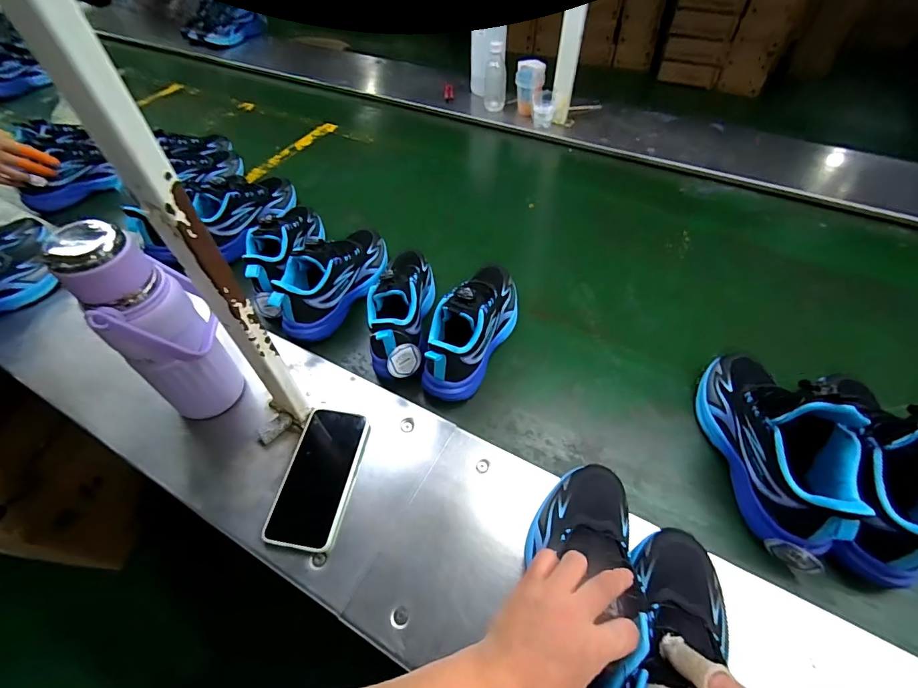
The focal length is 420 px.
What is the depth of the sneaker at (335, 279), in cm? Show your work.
Edge pixels: (376, 232), (286, 336)
Real span across the line of sight: about 21.8 cm
Span in the image = sqrt((376 - 286)^2 + (336 - 232)^2) = 138 px
Depth = focal length * real span / span in the image = 420 * 21.8 / 138 = 66.3 cm
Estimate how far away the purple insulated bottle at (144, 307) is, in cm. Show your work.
Edge pixels: (56, 228), (236, 402)
Real span across the line of sight: about 27.9 cm
Span in the image = sqrt((236 - 56)^2 + (402 - 228)^2) = 250 px
Depth = focal length * real span / span in the image = 420 * 27.9 / 250 = 46.9 cm
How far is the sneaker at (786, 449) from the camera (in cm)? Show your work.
Edge pixels: (718, 357), (818, 568)
Real span across the line of sight: about 26.3 cm
Span in the image = sqrt((818 - 718)^2 + (568 - 357)^2) = 233 px
Depth = focal length * real span / span in the image = 420 * 26.3 / 233 = 47.4 cm
